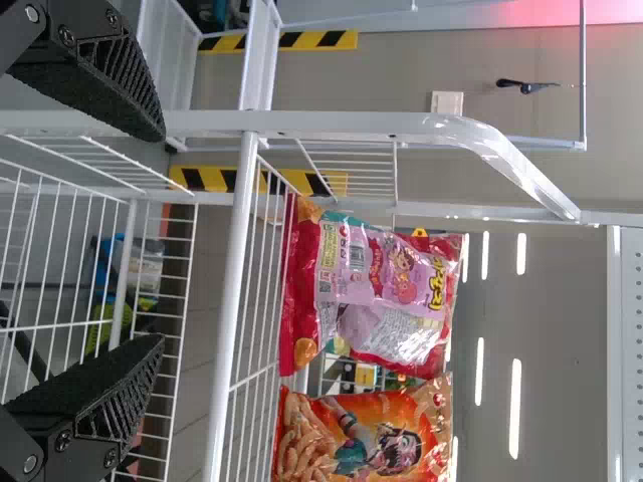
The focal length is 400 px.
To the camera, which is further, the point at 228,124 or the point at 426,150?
the point at 426,150

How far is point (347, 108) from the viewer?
5.265ft

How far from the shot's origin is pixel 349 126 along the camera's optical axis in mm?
258

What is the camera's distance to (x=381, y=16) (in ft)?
5.133

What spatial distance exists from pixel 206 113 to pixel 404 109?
1.398 m

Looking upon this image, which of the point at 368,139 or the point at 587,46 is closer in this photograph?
the point at 368,139

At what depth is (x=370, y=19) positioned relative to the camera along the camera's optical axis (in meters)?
1.599

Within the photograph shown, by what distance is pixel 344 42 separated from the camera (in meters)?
1.648

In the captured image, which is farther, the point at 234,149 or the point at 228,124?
the point at 234,149

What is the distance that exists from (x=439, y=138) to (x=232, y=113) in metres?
0.142

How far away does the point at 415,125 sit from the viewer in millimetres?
250

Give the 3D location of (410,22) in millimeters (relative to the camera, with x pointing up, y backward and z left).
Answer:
(862, -1572, -360)

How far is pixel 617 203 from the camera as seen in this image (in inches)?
52.93

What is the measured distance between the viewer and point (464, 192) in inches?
57.80

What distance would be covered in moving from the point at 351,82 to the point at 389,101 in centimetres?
18.2

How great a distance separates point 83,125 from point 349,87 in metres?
1.454

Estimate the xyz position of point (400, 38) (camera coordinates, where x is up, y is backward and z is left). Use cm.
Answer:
(81.3, -160.5, -32.5)

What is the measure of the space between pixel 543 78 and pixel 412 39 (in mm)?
521

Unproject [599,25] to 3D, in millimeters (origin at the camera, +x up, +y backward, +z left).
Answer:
(783, -1445, -1029)

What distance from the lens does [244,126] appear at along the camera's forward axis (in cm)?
27.3

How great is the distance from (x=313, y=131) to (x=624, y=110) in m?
1.596
